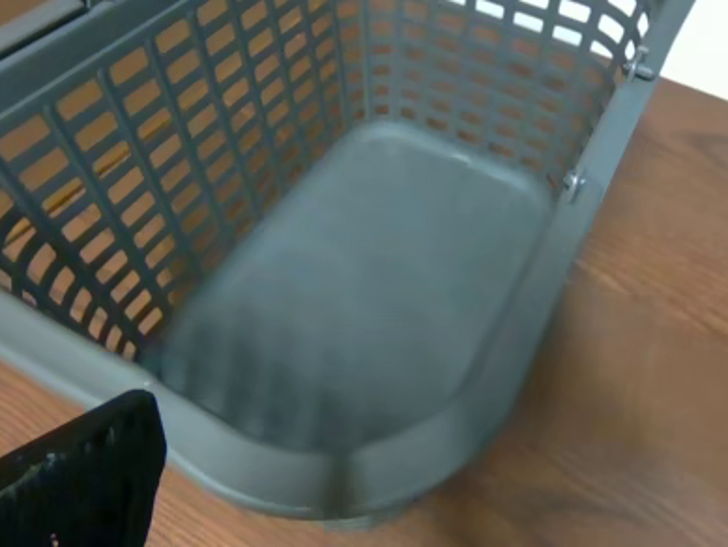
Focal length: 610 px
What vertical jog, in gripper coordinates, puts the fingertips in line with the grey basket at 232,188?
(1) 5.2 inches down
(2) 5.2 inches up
(1)
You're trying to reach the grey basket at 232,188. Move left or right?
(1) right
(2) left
(2)
